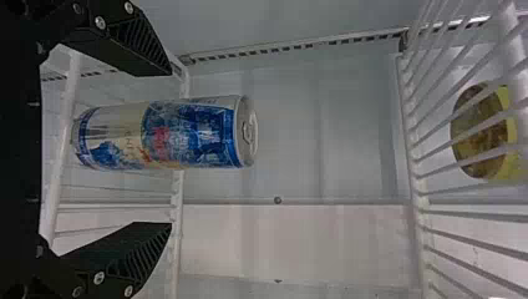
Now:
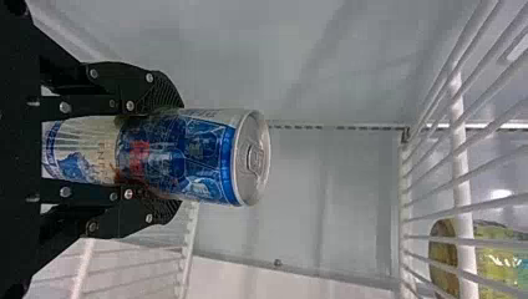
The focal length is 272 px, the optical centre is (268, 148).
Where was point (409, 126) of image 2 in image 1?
[407, 29]
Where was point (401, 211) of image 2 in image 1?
[405, 122]
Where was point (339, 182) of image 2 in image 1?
[335, 107]
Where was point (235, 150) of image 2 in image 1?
moved
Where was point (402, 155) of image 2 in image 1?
[402, 63]
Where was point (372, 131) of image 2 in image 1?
[367, 42]
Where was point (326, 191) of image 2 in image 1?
[322, 118]
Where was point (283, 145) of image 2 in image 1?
[270, 76]
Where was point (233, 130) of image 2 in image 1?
moved
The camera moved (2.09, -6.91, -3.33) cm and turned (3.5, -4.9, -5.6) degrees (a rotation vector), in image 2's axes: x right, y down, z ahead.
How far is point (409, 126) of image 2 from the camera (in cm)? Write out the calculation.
Match in image 1: (407, 29)
Lens distortion: small
Without the rotation = (407, 29) rotated by (-3.5, 4.9, 5.6) degrees = (445, 58)
Shift in y = 58 - 126 = -68 px
Pixels from centre = 58 - 148 = -90 px
Depth = (focal length × move down - pixels from centre × move ahead) / shift = (272 × (-6.91) - (-90) × (-3.33)) / (-68) = (-1879.52 - 299.7) / (-68) = -2179.22 / (-68) = 32.0 cm
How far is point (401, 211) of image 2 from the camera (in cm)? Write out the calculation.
Match in image 1: (405, 122)
Lens distortion: small
Without the rotation = (405, 122) rotated by (-3.5, 4.9, 5.6) degrees = (436, 153)
Shift in y = 153 - 211 = -58 px
Pixels from centre = 153 - 148 = 5 px
Depth = (focal length × move down - pixels from centre × move ahead) / shift = (272 × (-6.91) - 5 × (-3.33)) / (-58) = (-1879.52 - (-16.65)) / (-58) = -1862.87 / (-58) = 32.1 cm
